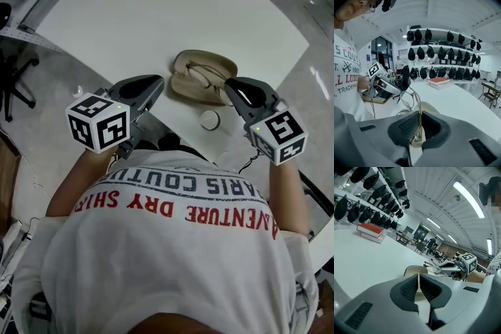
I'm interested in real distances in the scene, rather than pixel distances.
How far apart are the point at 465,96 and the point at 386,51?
260.33 inches

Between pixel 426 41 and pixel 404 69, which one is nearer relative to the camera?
pixel 426 41

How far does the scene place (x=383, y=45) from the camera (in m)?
3.85

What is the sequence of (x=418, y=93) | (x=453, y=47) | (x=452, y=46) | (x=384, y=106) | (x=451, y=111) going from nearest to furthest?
(x=451, y=111) → (x=418, y=93) → (x=453, y=47) → (x=452, y=46) → (x=384, y=106)

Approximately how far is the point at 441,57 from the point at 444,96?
2.864 ft

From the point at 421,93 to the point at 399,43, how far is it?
7.53 m

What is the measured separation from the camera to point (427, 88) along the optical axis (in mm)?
521

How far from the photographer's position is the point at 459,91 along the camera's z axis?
0.39 m

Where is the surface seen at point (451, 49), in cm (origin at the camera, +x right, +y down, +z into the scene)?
(68.6, -71.8, 80.6)

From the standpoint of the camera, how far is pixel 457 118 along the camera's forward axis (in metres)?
0.16

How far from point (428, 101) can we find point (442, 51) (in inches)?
38.04

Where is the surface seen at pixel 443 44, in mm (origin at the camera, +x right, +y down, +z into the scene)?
(614, -955, 945)

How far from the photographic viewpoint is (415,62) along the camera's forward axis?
3.450 ft

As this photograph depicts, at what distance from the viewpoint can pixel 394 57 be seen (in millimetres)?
5340

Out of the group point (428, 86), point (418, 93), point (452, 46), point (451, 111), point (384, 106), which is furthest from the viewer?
point (384, 106)

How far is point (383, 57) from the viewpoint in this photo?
13.978 feet

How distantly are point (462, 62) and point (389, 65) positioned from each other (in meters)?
6.12

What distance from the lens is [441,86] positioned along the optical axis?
452 millimetres

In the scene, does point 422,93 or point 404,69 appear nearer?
point 422,93

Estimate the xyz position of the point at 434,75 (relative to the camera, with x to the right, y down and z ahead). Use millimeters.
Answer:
(346, -164, 998)

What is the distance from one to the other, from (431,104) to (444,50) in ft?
3.34

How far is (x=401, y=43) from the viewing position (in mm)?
5412

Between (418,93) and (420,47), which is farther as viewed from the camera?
(420,47)
